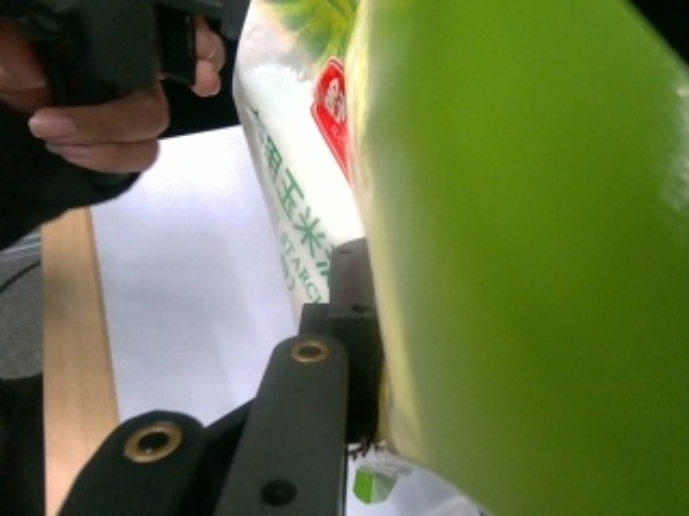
I need to know if the white desk located at 175,299 is closer than 90 centimetres to the camera.
yes

camera to pixel 244,392 distance pls
A rough figure will do. Spell it out.
thirty-six centimetres

What's the distance from my viewpoint to pixel 20,304? A rough figure will do. Spell it out.
one hundred twenty-three centimetres

Relative to the camera, is pixel 78,136 nearer than pixel 326,392?
no

Between pixel 65,433 and pixel 216,194, which is at greater depth?
pixel 216,194

What depth would a depth sensor at the camera report for pixel 91,136? A rough figure will do. Spell it out.
twenty-two centimetres

Quick check: how far is the white desk located at 175,299 from pixel 20,304? A rough figure will do. Spell it out.
one hundred eight centimetres

